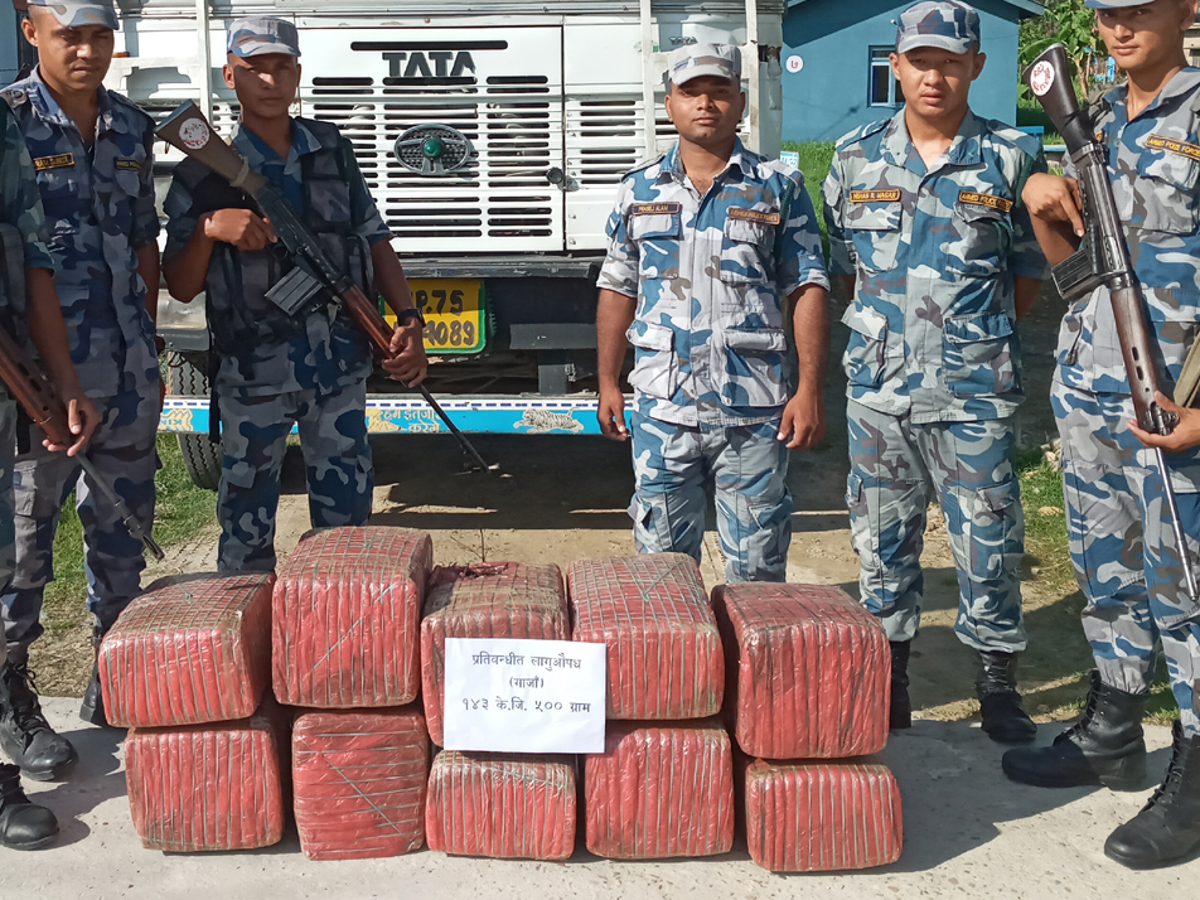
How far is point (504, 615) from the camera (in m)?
2.719
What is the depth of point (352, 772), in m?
2.758
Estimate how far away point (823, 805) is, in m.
2.688
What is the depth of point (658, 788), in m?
2.705
